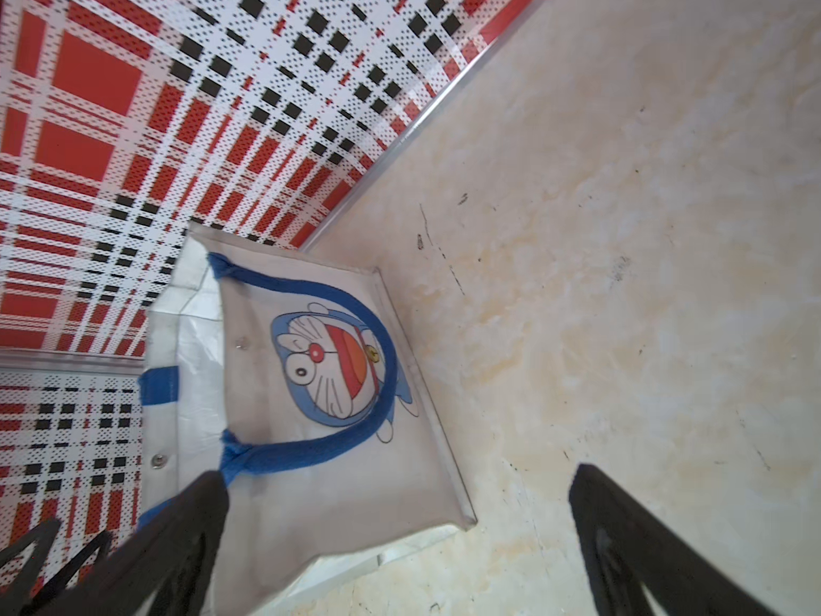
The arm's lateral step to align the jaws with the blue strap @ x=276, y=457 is 7.4cm to the left.
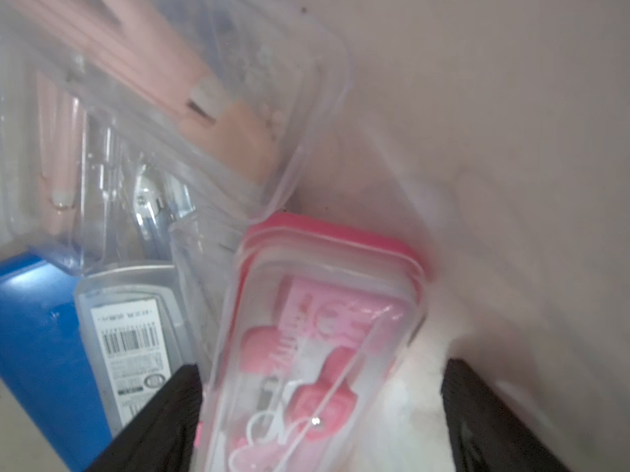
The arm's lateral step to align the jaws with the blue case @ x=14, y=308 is 12.1cm to the left.
